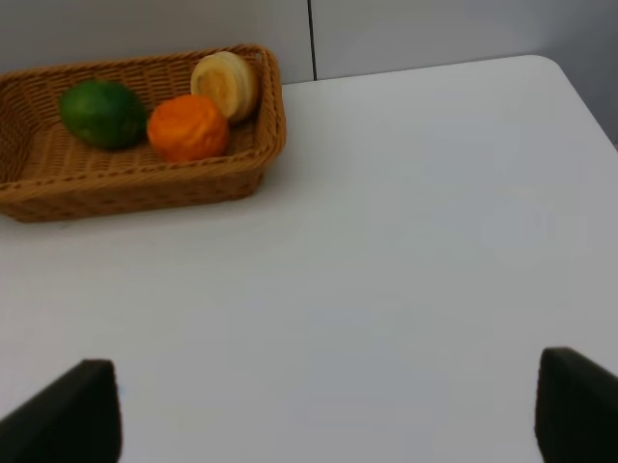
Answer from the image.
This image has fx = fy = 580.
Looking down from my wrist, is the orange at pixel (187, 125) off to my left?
yep

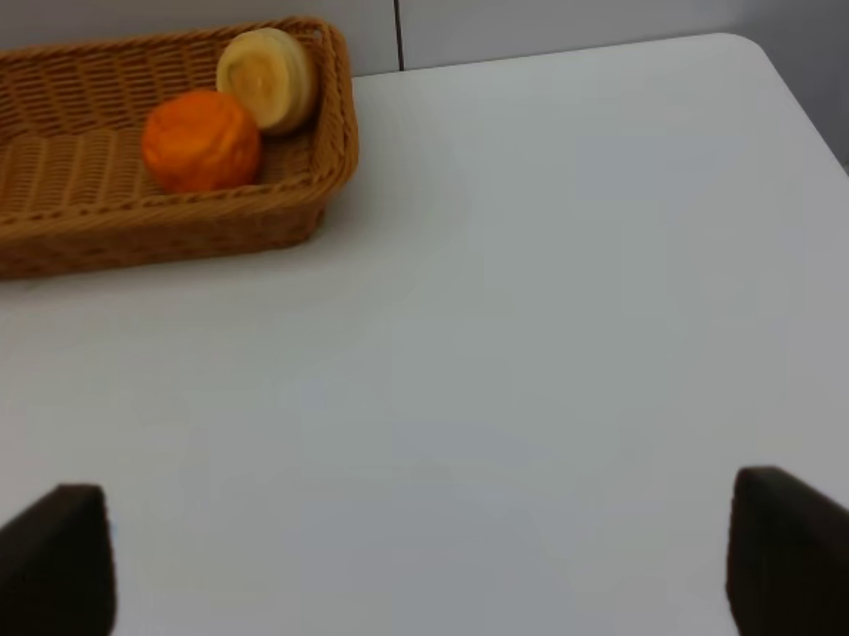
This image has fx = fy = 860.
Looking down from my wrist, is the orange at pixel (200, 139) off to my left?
yep

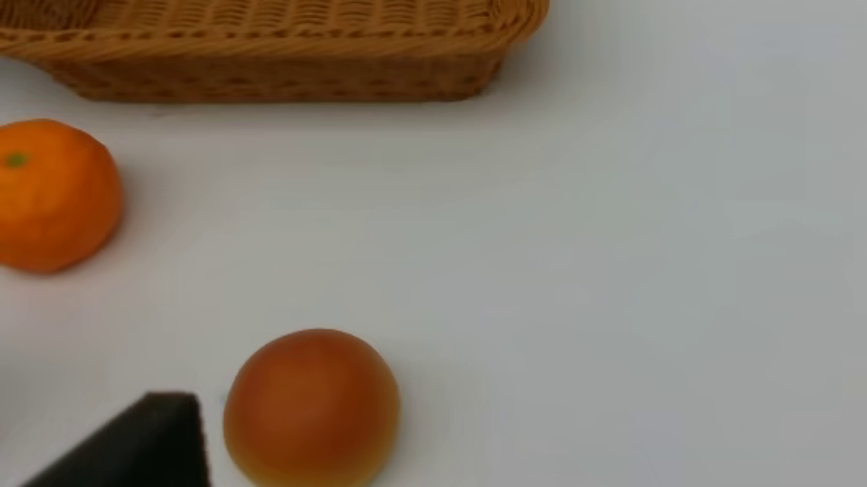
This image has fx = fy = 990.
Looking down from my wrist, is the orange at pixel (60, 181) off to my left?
yep

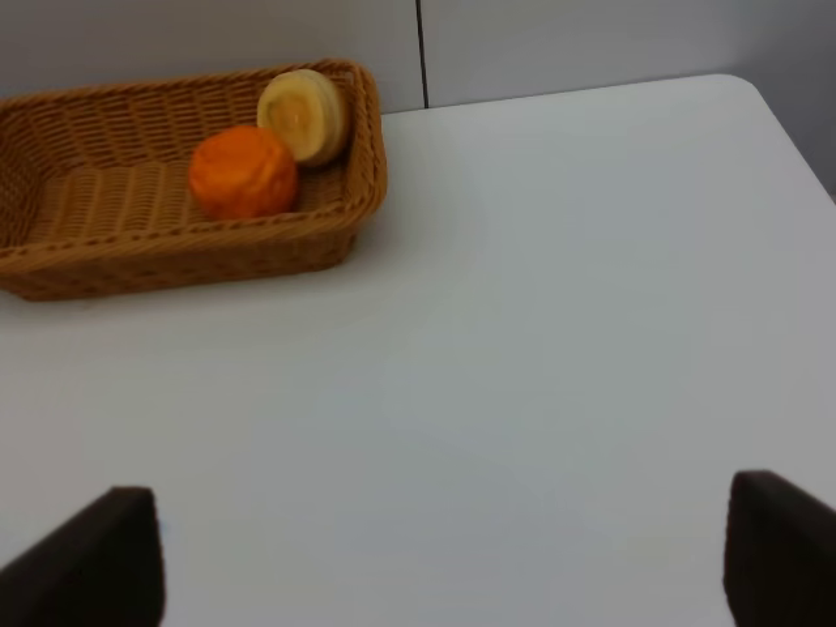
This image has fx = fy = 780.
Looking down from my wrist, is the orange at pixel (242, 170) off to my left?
yep

